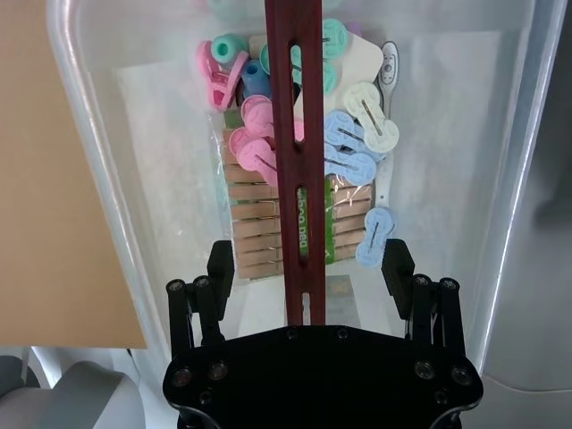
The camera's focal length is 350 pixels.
- Work out how far pixel column 118, row 406 is from pixel column 379, row 365. I need it in cm.
- 55cm
- what depth is pixel column 379, row 365 at
I need it in cm.
- 11cm
- Does pixel column 255, row 74 appear closer to the camera than pixel column 349, row 344 in this picture? True or false?
- false
- how much farther is pixel column 139, row 43 compared to pixel column 255, row 353
I need it in cm.
- 16cm
- What is the direct line distance between pixel column 255, row 74 and pixel column 139, row 43, in cm?
- 11cm
- Kindly provide the distance between pixel column 33, row 300 and pixel column 255, row 353. I need it in cm.
- 47cm
